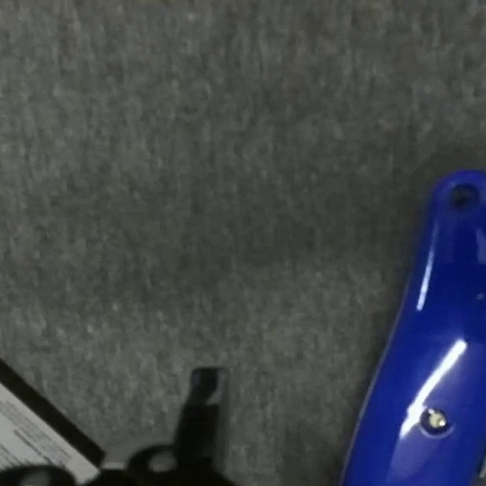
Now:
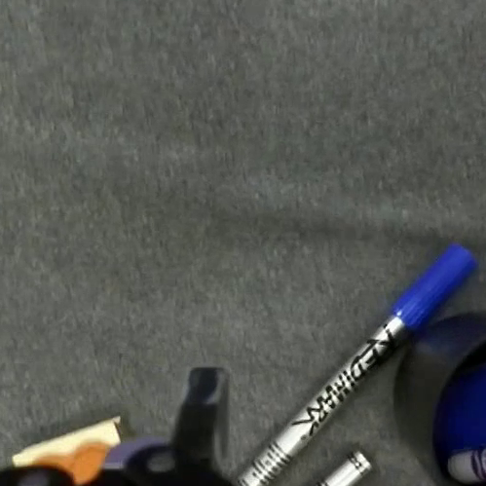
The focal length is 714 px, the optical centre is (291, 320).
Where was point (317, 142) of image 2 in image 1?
out of view
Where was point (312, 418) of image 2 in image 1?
out of view
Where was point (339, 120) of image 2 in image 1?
out of view
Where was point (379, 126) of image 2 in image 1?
out of view
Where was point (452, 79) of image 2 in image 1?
out of view
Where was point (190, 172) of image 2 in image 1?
out of view
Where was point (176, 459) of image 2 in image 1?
on the gripper
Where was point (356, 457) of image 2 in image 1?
out of view
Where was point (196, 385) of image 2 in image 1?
on the gripper
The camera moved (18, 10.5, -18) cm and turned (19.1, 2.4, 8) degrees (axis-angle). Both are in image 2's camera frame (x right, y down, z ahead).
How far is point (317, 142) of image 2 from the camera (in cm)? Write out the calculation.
Match in image 1: out of view, so can't triangulate
Depth by eye ≈ 34.7 cm
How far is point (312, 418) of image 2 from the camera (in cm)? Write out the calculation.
Match in image 1: out of view, so can't triangulate
Depth by eye ≈ 33.8 cm
